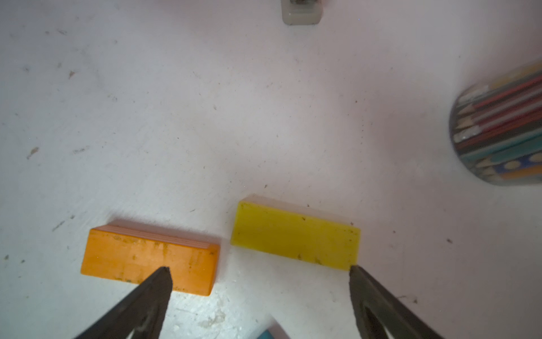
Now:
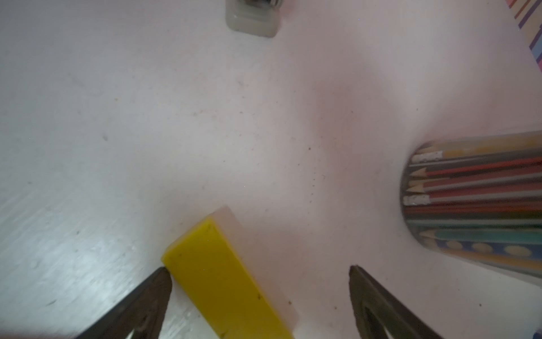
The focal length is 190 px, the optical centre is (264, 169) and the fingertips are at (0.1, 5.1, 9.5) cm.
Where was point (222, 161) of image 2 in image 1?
[289, 116]
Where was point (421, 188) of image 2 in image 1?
[469, 121]
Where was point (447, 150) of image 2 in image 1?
[494, 82]
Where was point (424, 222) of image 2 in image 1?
[477, 152]
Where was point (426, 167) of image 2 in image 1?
[473, 102]
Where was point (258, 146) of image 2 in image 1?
[314, 104]
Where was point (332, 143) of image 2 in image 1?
[375, 95]
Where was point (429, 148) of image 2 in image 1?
[475, 87]
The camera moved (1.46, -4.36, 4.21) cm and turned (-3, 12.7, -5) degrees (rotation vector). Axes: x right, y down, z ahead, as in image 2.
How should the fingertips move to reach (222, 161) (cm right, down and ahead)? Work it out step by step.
Match in image 1: (289, 116)
Lens distortion: small, but non-square pixels can throw off triangulation
Estimated depth ≈ 11.3 cm
Right of the camera = (x - centre x) · depth / focal length = (222 - 264) · 11.3 / 190 = -2.5 cm
Down from the camera = (y - centre y) · depth / focal length = (161 - 169) · 11.3 / 190 = -0.5 cm
Offset = (right, down, depth) - fingertips = (-2.5, -0.5, 11.3) - (0.1, 5.1, 9.5) = (-2.6, -5.6, 1.8) cm
Would closing now pinch that exact spot? no
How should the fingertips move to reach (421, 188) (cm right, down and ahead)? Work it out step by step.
Match in image 1: (469, 121)
Lens distortion: small, but non-square pixels can throw off triangulation
Estimated depth ≈ 13.6 cm
Right of the camera = (x - centre x) · depth / focal length = (421 - 264) · 13.6 / 190 = 11.2 cm
Down from the camera = (y - centre y) · depth / focal length = (188 - 169) · 13.6 / 190 = 1.4 cm
Offset = (right, down, depth) - fingertips = (11.2, 1.4, 13.6) - (0.1, 5.1, 9.5) = (11.1, -3.7, 4.1) cm
Would closing now pinch that exact spot? no
